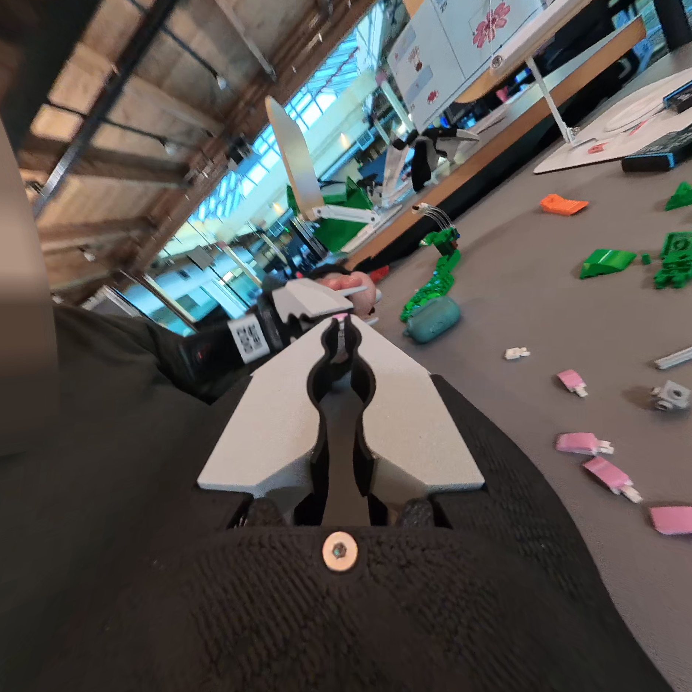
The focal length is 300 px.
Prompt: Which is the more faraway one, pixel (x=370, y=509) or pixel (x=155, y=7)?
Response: pixel (x=155, y=7)

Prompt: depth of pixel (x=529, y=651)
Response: 41 millimetres

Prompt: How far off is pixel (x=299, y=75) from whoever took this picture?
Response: 4952 millimetres

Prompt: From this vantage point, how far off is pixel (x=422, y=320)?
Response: 316 millimetres

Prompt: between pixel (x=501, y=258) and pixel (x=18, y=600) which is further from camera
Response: pixel (x=501, y=258)

